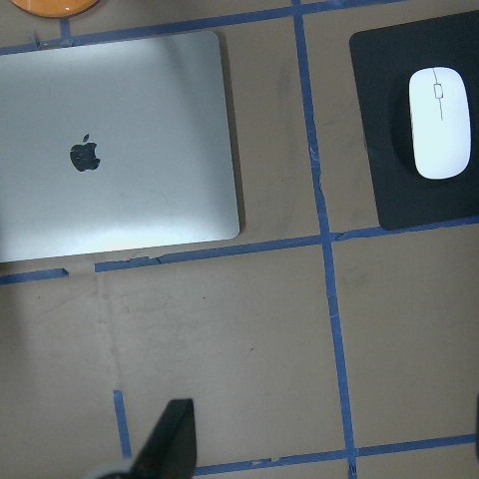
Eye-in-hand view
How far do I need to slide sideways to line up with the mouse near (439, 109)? Should be 128 mm to the right.
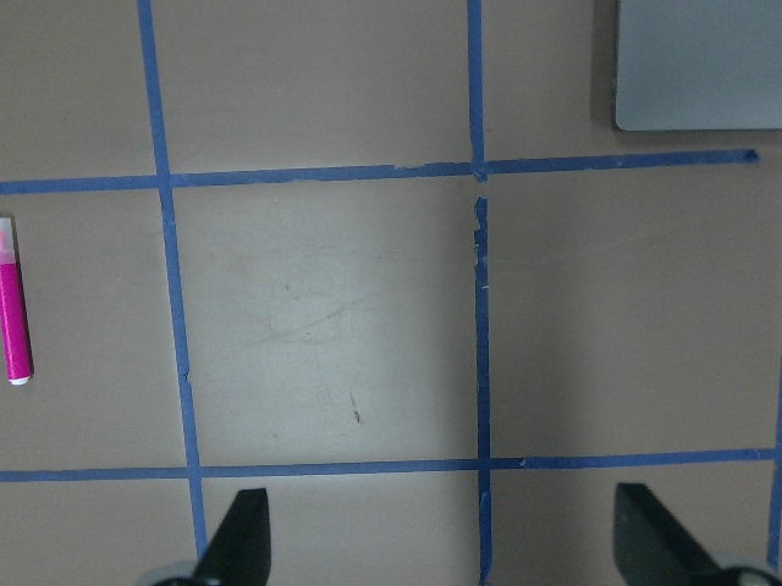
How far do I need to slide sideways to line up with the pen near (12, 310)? Should be 314 mm to the left.
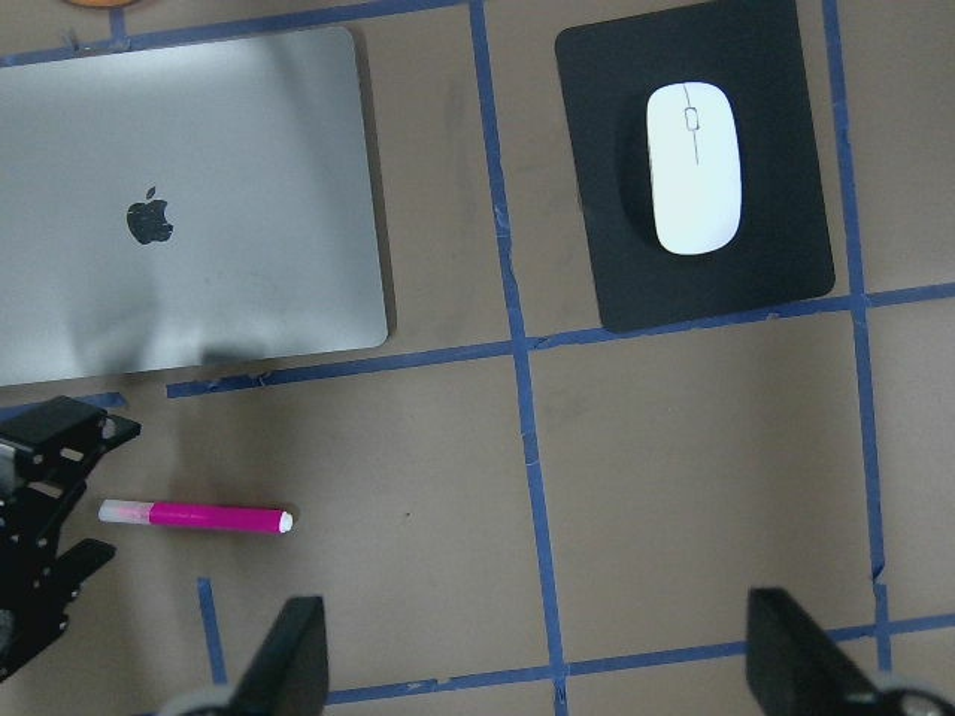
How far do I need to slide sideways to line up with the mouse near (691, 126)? Should be 124 mm to the right.
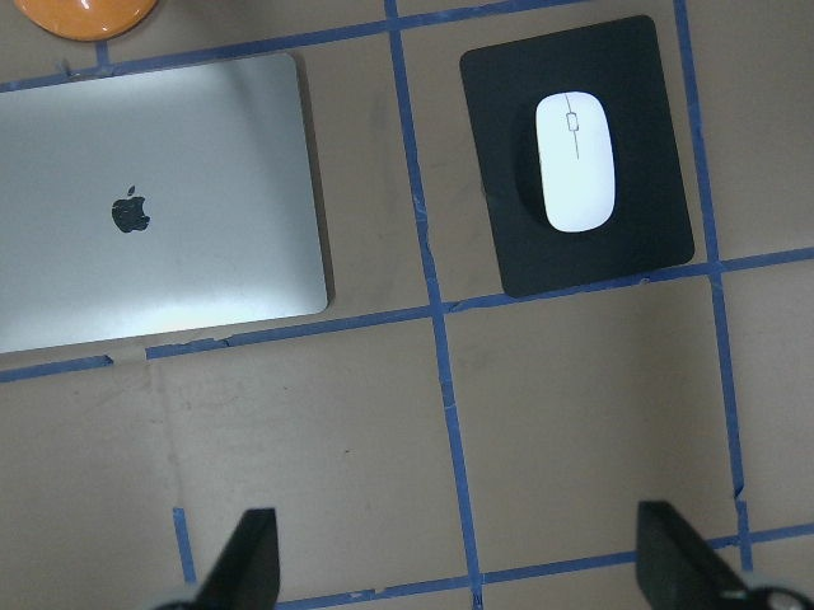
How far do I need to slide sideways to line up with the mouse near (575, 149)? Should be 119 mm to the right.
